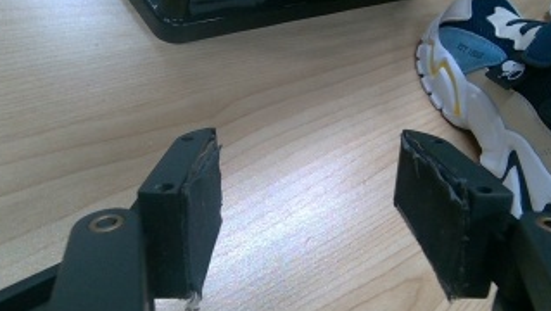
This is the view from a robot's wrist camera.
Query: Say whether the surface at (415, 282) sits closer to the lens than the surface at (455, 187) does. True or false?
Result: false
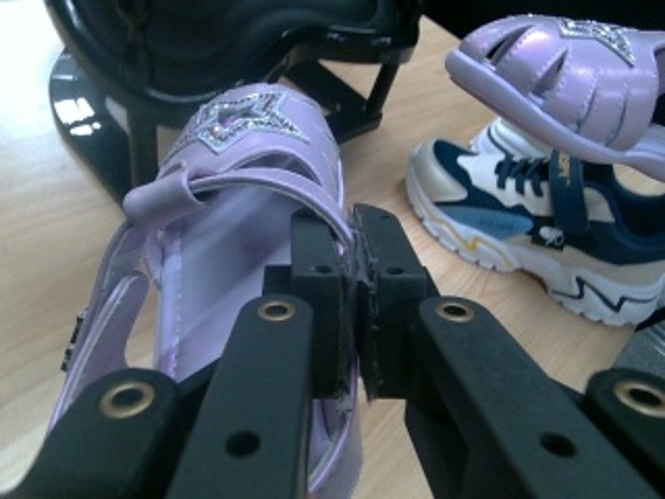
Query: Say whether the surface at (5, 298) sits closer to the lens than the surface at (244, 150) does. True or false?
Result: false
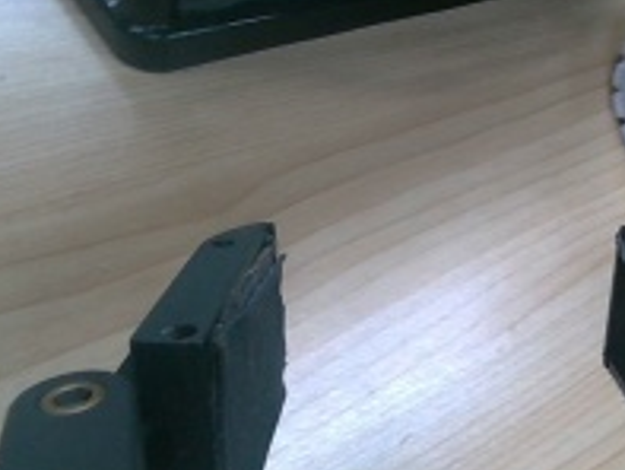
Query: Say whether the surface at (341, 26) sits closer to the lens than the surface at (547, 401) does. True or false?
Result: false
